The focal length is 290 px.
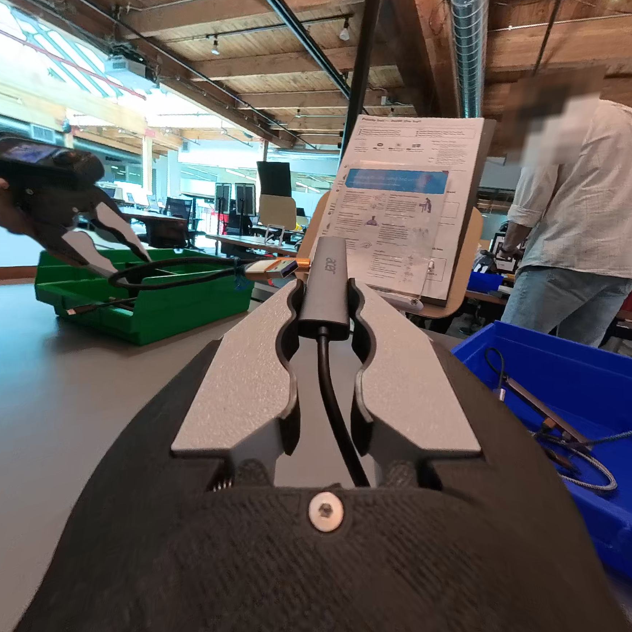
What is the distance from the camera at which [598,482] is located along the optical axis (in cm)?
28.8

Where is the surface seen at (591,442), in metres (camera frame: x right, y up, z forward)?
(0.260, -0.119, 0.269)

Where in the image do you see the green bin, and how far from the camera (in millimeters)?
(158, 314), 433 millimeters

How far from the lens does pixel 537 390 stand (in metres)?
0.438

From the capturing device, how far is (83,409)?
0.291 meters

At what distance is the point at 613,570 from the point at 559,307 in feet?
4.334

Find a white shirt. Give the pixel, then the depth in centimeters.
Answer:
(588, 205), 107.7 centimeters

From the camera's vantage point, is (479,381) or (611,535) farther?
(611,535)

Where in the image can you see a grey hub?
[326, 280]

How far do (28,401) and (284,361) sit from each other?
34.0cm

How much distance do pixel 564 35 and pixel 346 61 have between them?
2604 millimetres

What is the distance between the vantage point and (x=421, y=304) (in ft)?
1.676

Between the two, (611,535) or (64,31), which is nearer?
(611,535)

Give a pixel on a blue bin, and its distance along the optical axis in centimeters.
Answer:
[599,374], 39.1 centimeters

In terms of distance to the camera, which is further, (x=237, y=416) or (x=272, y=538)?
(x=237, y=416)

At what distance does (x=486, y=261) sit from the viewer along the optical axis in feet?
6.900

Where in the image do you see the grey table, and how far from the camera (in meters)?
(72, 374), 0.340 meters

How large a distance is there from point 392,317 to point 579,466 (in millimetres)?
364

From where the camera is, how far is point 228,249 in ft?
8.058

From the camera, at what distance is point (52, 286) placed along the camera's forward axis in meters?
0.460

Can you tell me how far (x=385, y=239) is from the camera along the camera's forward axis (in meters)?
0.575

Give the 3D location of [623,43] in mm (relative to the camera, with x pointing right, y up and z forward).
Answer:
(3188, 2823, 2818)
